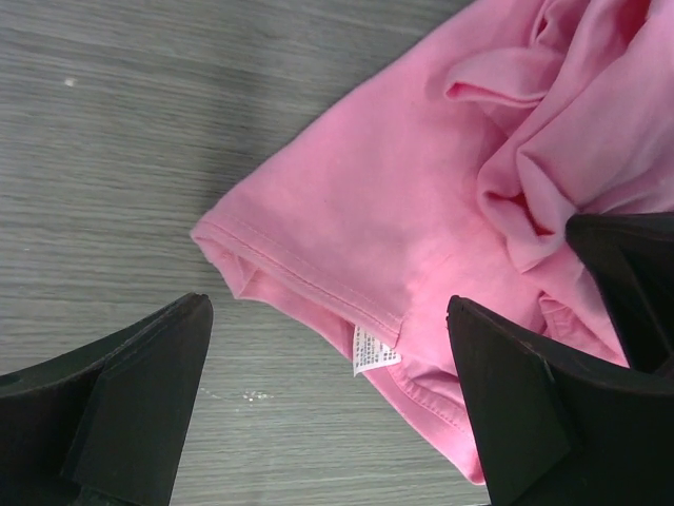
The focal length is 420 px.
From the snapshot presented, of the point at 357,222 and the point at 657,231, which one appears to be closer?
the point at 657,231

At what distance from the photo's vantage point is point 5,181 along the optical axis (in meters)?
0.156

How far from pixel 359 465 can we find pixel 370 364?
7.2cm

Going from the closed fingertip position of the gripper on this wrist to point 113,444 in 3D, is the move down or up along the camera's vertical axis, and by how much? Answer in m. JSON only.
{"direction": "down", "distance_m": 0.020}

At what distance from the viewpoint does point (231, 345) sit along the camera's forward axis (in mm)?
195

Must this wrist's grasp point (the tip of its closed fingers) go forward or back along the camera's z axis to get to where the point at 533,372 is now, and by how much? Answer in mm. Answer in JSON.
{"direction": "back", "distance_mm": 63}

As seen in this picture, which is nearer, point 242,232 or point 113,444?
point 113,444

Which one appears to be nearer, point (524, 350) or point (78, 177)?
point (524, 350)

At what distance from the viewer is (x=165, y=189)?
0.558 feet

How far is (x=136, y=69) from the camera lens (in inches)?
6.14

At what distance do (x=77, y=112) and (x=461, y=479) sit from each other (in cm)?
28.0

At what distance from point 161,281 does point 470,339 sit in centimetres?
13.0

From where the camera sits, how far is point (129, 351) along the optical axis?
0.302 feet

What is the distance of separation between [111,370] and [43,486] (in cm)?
2.2

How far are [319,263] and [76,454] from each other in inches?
4.99

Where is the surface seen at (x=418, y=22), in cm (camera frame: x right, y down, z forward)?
(3.5, -10.0, 17.6)

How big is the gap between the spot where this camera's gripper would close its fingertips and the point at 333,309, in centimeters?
4.3

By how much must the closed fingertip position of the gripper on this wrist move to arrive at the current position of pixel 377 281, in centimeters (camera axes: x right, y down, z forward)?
(2.2, -0.5, 5.1)

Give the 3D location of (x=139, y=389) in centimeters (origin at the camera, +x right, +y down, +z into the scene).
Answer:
(-4.6, 3.1, 9.5)

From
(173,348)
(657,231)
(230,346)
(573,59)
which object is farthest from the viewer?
(230,346)

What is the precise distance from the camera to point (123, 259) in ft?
0.569

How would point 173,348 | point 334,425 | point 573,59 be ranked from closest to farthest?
point 173,348, point 573,59, point 334,425

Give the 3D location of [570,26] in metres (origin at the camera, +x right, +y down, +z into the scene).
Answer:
(0.100, -0.098, 0.176)

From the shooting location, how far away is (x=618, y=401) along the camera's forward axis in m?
0.061

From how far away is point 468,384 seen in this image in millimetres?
128

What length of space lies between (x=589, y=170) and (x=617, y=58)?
0.144 feet

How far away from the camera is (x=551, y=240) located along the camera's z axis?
0.190m
